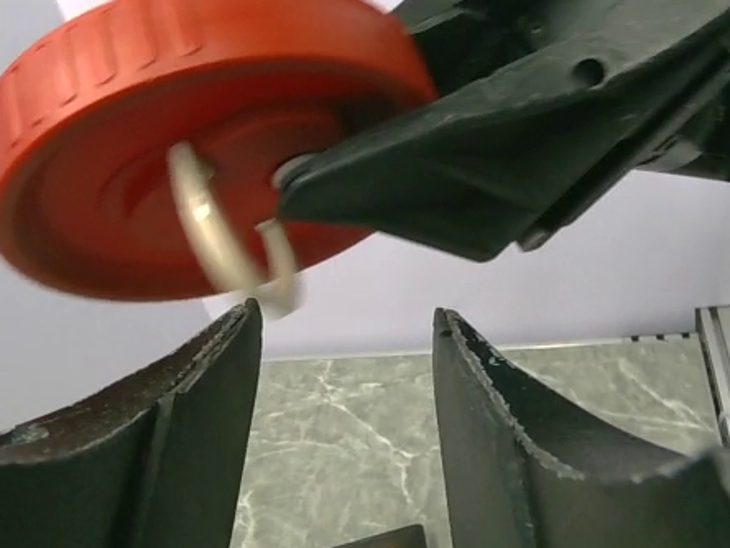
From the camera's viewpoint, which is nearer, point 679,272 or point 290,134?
point 290,134

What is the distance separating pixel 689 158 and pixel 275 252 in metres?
0.190

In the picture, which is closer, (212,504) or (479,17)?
(212,504)

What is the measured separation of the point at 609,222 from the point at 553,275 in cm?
10.2

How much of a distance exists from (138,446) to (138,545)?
12mm

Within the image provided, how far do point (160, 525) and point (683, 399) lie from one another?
2.374ft

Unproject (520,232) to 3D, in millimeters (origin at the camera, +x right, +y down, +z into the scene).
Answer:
(45, -12, 187)

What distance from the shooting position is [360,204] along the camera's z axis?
0.156 meters

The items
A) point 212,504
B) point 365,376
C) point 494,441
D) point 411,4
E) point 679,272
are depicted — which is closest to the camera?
point 494,441

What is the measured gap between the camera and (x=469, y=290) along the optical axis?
2.894ft

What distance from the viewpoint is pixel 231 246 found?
0.480 ft

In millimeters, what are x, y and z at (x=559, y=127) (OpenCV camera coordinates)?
(52, -39, 169)

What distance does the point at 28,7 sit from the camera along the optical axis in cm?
77.6

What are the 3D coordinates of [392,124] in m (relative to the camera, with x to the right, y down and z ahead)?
(0.006, -0.034, 0.146)

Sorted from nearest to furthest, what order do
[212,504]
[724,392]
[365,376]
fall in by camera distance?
[212,504]
[724,392]
[365,376]

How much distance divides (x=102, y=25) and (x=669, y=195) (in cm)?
73.3

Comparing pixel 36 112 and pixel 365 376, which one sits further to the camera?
pixel 365 376

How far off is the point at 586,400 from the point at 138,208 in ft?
2.194

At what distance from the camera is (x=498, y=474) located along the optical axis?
72mm

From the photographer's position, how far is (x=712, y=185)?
71.0cm

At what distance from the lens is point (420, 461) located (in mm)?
735

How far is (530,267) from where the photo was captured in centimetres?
83.6

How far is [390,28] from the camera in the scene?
0.141 metres
